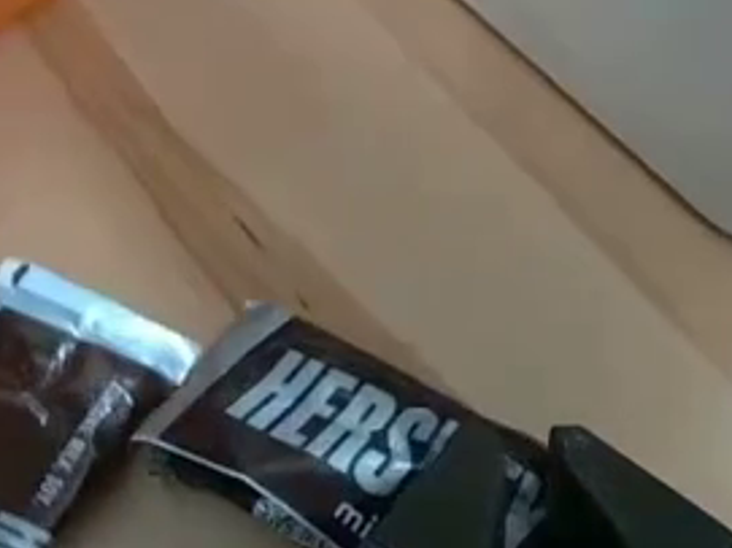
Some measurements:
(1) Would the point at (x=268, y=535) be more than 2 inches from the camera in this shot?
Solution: yes
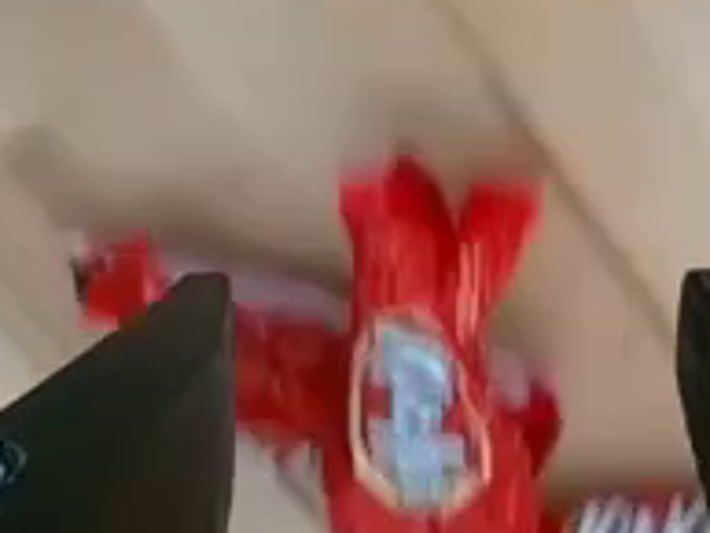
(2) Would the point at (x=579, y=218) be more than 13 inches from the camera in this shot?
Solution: no
